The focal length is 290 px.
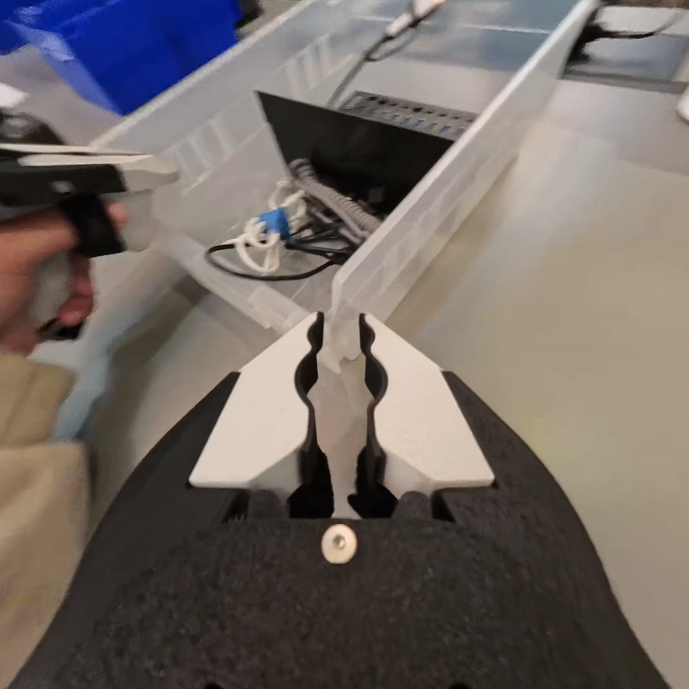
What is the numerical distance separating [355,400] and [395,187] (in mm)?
169

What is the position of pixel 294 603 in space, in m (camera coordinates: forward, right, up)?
(0.043, -0.007, -0.039)

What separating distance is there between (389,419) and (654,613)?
0.165m

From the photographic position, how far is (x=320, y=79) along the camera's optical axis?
0.935ft

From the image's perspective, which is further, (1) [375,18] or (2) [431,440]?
(1) [375,18]

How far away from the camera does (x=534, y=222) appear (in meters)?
0.234

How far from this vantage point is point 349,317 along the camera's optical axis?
145mm

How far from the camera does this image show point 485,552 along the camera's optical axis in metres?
0.048

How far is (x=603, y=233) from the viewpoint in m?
0.219

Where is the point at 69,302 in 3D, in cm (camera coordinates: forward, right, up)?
(20.3, -19.3, 3.0)

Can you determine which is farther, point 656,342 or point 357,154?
point 357,154

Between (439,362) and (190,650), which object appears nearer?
(190,650)

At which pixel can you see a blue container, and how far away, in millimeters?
(130, 48), 437 millimeters

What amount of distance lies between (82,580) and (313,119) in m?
0.279

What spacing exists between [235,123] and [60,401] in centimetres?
24.8

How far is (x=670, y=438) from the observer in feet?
0.506

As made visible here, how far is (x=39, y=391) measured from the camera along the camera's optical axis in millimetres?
174

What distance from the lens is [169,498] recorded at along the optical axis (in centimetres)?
6.0
